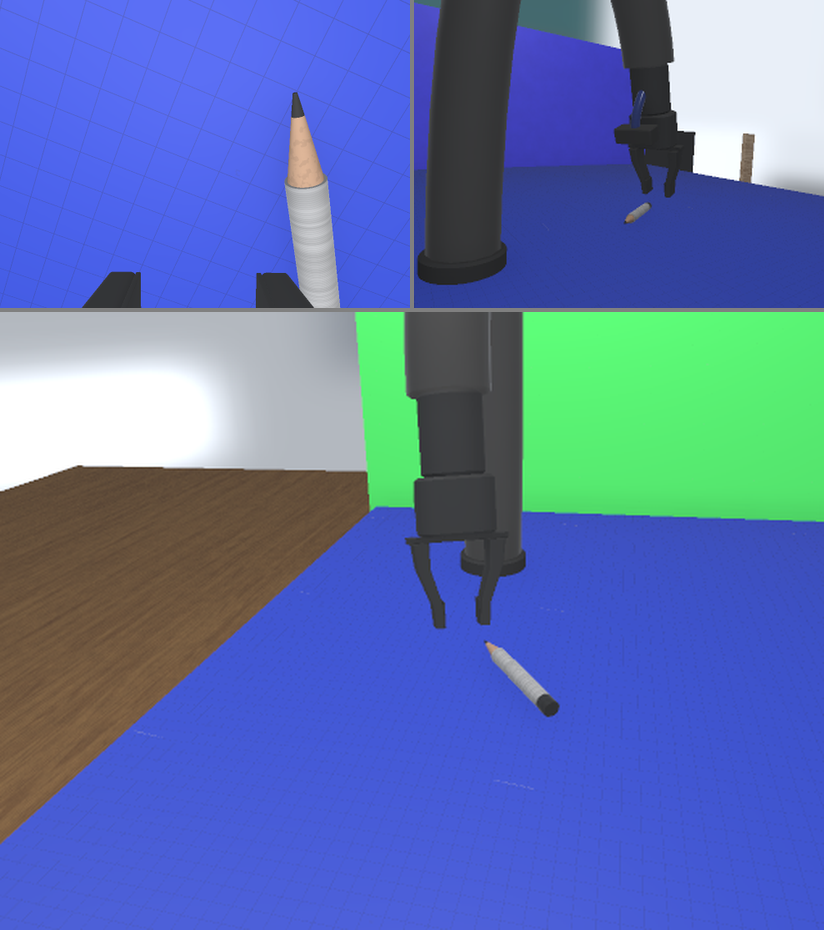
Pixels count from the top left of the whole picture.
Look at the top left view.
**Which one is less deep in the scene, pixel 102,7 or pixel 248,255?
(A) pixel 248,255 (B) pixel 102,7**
(B) pixel 102,7

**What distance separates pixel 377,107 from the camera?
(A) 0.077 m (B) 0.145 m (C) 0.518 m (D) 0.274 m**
(B) 0.145 m

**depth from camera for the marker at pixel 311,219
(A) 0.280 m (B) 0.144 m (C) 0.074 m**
(B) 0.144 m

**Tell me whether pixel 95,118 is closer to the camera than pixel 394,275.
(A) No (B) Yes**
(B) Yes

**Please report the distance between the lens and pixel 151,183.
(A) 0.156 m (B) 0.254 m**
(A) 0.156 m

